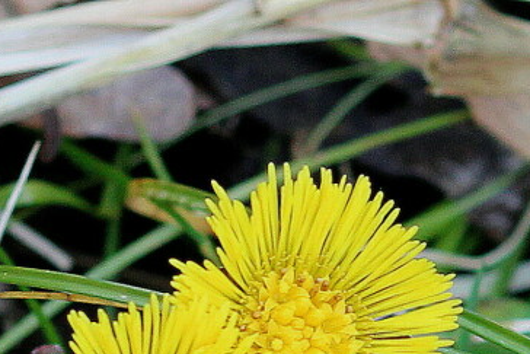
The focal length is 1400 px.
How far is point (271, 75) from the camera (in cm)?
18.9
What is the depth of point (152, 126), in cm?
17.9
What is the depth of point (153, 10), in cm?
16.2
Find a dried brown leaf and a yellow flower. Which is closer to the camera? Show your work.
Dried brown leaf: at (128, 101), depth ≈ 17.9 cm
Yellow flower: at (328, 308), depth ≈ 13.6 cm
Depths: 13.6 < 17.9
Answer: yellow flower
